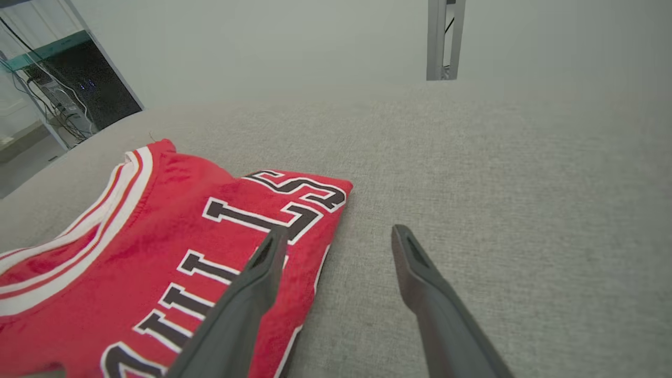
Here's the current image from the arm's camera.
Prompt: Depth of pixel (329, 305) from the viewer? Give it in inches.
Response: Roughly 5.6 inches from the viewpoint.

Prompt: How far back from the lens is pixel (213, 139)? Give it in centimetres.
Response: That's 31.5 centimetres.

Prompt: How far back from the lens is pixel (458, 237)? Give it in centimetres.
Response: Estimated at 15.2 centimetres.

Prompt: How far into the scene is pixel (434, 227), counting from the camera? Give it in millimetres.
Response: About 160 millimetres from the camera.

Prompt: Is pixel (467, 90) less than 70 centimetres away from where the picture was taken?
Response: yep

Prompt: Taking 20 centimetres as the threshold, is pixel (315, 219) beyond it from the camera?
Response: nope

